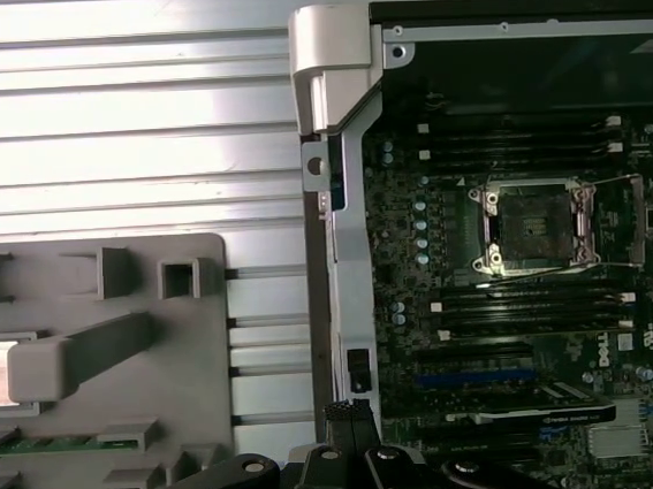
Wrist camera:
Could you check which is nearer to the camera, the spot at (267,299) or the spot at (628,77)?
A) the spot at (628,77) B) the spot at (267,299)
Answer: A)
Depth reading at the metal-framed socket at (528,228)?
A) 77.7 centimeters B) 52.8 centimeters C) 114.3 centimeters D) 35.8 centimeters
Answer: D)
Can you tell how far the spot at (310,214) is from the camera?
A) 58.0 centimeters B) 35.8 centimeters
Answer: B)
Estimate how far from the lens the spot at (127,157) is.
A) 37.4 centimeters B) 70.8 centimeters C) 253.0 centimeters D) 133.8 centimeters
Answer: A)
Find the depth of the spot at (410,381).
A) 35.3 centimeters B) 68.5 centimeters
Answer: A)
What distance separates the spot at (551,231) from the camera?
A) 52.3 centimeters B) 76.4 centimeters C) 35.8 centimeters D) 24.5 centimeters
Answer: C)
